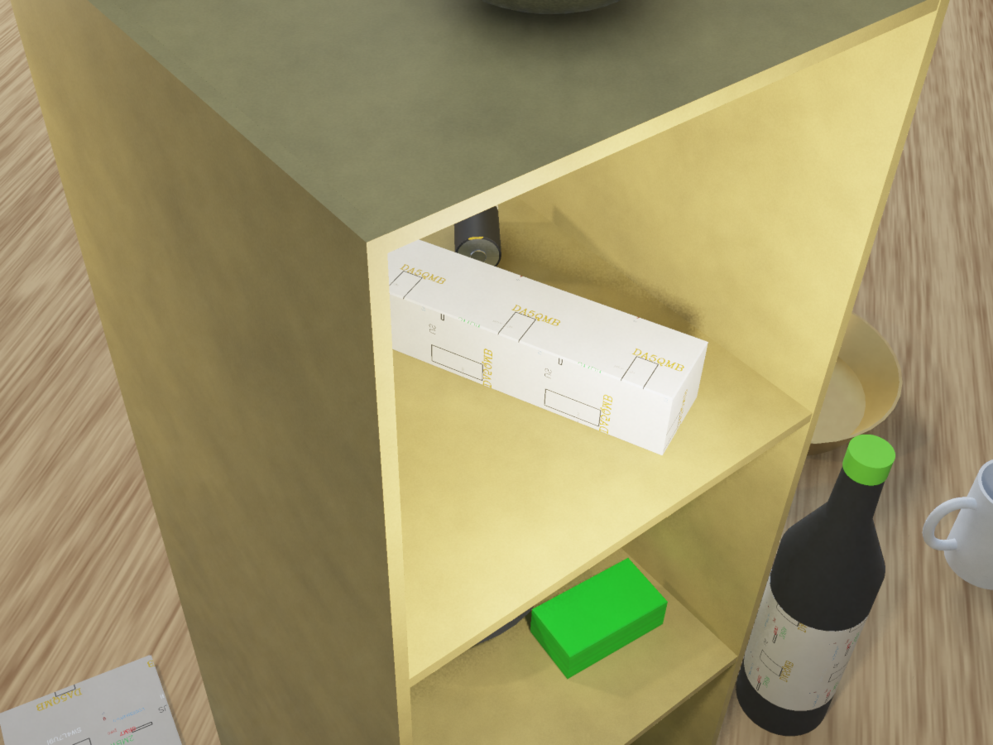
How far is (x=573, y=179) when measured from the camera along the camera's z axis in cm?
64.4

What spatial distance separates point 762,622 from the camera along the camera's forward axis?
87.2 cm

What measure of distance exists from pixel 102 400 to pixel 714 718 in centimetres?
72.3

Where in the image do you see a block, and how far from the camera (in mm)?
[597, 617], 706 mm

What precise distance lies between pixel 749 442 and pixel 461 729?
0.261 meters

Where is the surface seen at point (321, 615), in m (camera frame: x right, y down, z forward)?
(-0.076, 0.105, 0.493)

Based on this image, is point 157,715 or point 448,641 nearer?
point 448,641

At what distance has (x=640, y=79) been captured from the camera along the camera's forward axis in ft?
1.201

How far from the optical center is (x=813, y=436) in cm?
116.6

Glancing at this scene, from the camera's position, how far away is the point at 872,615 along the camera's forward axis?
39.90 inches

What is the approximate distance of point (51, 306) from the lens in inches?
50.78

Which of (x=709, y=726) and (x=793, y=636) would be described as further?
(x=793, y=636)

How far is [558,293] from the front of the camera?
1.870 feet

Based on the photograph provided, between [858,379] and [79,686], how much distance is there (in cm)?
82.9

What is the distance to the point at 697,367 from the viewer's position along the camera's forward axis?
1.793 ft

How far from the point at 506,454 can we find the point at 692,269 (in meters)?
0.145

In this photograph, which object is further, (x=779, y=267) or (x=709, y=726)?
(x=709, y=726)

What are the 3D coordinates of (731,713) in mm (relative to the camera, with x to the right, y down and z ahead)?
(194, 282, 939)

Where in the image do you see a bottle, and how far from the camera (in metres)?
(817, 599), 0.803 metres
